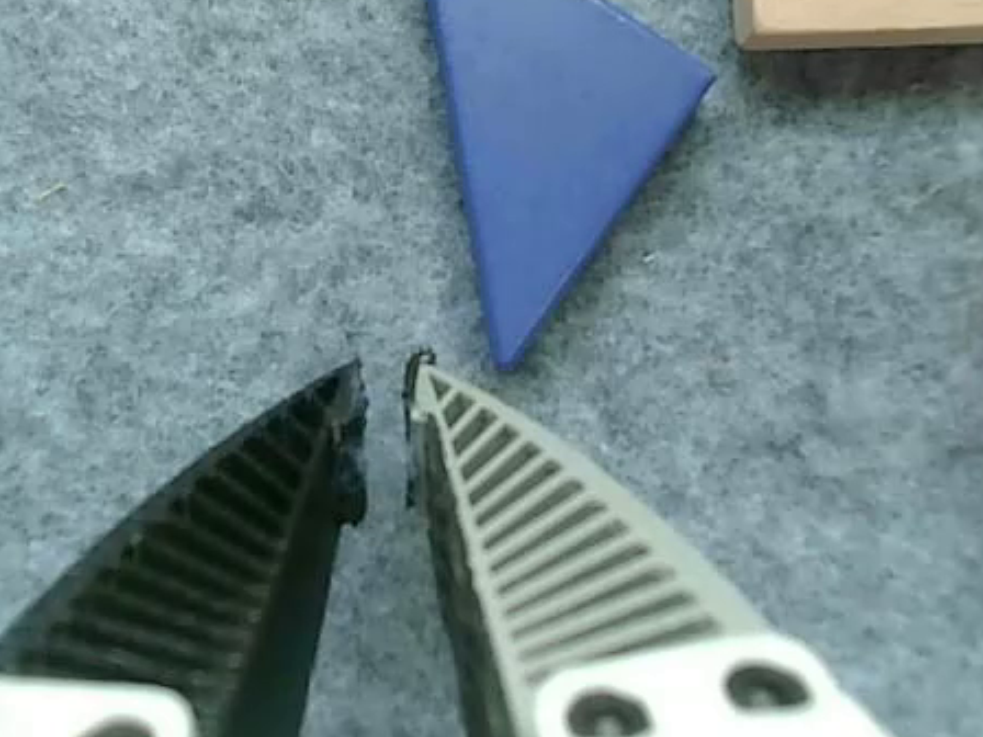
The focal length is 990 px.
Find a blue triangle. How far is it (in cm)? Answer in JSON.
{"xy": [540, 139], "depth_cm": 12.6}
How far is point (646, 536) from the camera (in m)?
0.09
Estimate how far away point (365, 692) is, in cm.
13.1
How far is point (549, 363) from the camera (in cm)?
13.3
